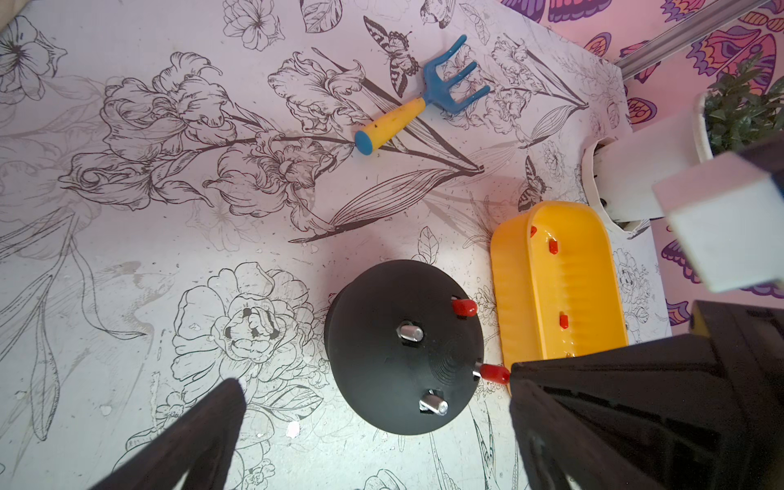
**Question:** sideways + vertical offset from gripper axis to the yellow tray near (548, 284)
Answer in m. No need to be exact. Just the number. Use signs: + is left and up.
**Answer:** (-0.25, -0.14)

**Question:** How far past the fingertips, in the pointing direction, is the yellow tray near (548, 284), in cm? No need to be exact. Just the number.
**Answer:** 26

